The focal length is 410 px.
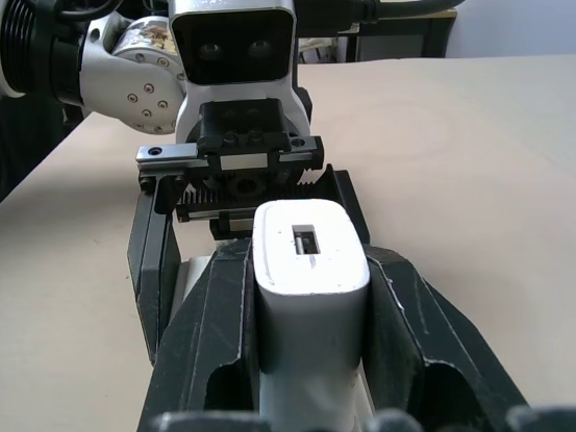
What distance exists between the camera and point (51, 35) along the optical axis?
21.4 cm

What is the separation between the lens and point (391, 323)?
70mm

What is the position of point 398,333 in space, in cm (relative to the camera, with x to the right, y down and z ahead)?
(1.8, 1.9, 6.7)

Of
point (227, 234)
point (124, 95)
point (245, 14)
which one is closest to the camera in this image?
point (245, 14)

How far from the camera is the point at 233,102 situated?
16.4cm

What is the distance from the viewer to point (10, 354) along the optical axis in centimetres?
17.0

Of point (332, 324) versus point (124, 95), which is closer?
point (332, 324)

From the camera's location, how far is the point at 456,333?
0.07 meters

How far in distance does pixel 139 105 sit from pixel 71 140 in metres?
0.20

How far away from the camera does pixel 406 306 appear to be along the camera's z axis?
6.9cm

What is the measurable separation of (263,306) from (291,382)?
0.02 m

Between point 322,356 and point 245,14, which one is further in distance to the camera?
point 245,14

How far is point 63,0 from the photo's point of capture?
0.704ft

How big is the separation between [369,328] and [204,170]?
96 millimetres

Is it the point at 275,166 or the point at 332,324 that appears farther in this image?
the point at 275,166

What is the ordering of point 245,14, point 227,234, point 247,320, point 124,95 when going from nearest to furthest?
1. point 247,320
2. point 245,14
3. point 227,234
4. point 124,95

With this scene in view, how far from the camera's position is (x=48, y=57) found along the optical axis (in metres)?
0.22

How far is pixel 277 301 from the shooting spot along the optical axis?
0.239 feet

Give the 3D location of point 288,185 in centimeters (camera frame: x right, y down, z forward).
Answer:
(0.0, -1.3, 17.4)

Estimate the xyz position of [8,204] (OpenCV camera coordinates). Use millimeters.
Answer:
(-191, -8, 271)

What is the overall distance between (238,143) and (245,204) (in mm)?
29

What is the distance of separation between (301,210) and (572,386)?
142mm
